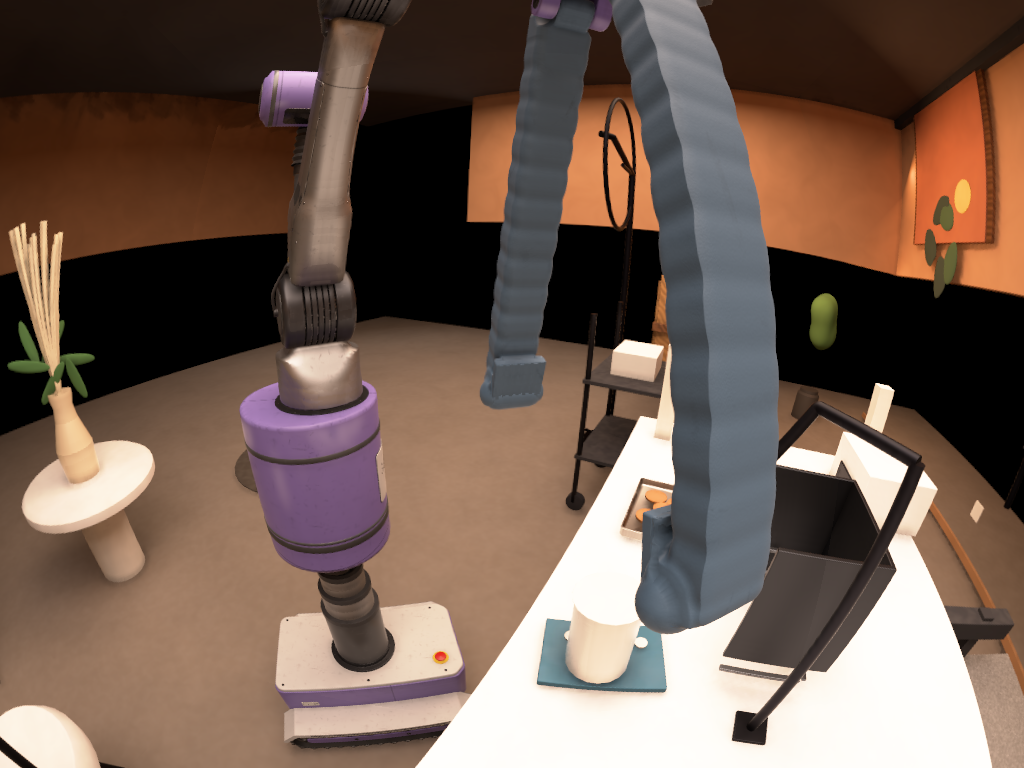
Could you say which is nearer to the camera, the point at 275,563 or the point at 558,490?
the point at 275,563

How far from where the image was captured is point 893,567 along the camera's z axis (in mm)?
301

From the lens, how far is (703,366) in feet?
0.354

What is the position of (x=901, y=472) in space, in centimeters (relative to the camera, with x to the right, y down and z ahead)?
(96.1, 21.8, 71.2)

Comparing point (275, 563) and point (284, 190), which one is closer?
point (275, 563)

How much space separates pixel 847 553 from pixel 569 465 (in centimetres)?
224.4

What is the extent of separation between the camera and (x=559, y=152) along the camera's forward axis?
222 mm

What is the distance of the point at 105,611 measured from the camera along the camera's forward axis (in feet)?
3.352

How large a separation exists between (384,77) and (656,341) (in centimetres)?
396.4

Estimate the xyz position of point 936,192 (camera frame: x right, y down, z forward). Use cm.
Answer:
(344.6, -155.4, 191.4)

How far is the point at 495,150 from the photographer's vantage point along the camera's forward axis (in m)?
4.508

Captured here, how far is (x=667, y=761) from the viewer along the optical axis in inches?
13.49

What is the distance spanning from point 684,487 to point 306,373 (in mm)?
721

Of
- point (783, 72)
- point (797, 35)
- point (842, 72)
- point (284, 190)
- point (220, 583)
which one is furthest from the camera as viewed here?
point (284, 190)

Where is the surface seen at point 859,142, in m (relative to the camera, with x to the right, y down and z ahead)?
(3.473, -2.414, 2.707)

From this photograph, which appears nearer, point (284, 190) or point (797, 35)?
point (797, 35)

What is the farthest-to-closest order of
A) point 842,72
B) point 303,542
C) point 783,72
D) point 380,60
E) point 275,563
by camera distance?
point 380,60, point 783,72, point 842,72, point 275,563, point 303,542

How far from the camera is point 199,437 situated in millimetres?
2607

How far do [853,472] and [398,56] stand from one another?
4.516 meters

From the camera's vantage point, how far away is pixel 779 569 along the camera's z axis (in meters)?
0.365

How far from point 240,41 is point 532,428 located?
415.2 cm

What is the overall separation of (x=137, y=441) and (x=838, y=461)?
4168mm

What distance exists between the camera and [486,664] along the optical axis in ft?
4.117
